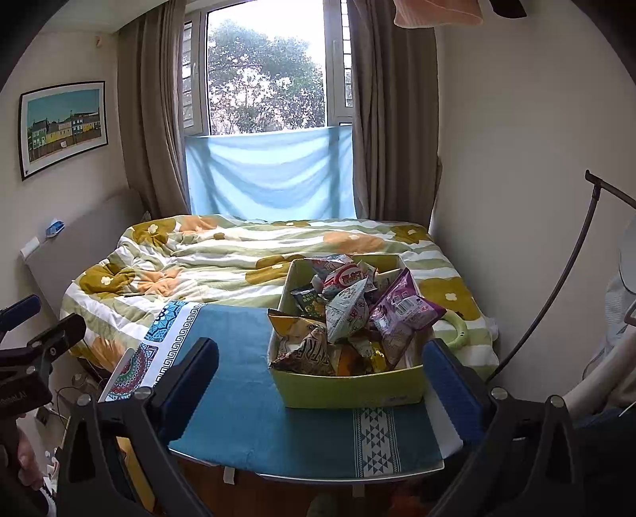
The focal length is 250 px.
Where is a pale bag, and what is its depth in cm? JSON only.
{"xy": [346, 314], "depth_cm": 36.0}
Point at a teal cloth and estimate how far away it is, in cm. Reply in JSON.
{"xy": [247, 402], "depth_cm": 37.7}
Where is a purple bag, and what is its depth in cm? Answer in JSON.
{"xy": [402, 314], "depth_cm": 34.7}
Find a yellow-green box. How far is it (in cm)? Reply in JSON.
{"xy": [350, 388], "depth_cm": 31.5}
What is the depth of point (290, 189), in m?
1.630
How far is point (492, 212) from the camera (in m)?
0.826
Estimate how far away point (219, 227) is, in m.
1.371
